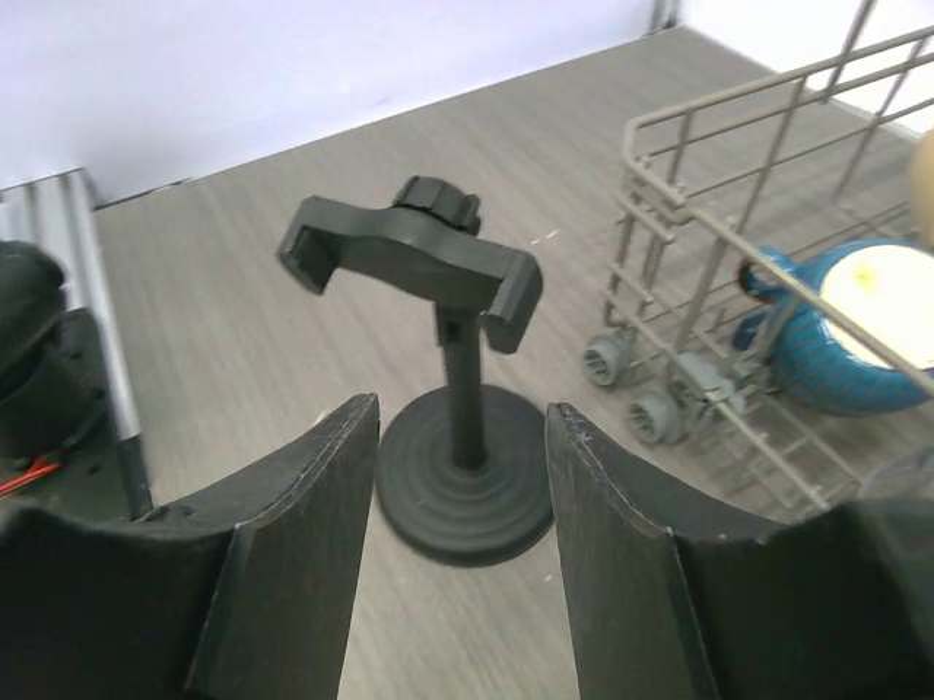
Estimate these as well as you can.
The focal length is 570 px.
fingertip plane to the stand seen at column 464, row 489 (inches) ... 2.4
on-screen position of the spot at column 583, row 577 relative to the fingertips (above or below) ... below
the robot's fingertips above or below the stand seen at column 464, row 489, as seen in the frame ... above
